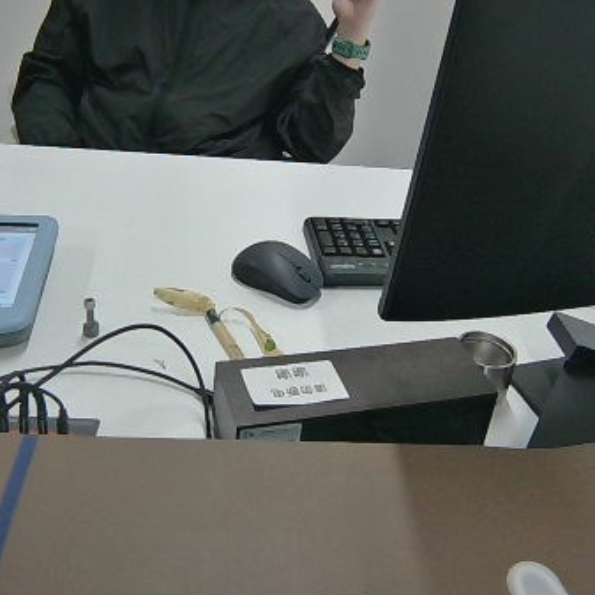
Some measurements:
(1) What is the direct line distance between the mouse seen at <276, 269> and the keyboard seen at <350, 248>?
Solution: My estimate is 4.5 inches.
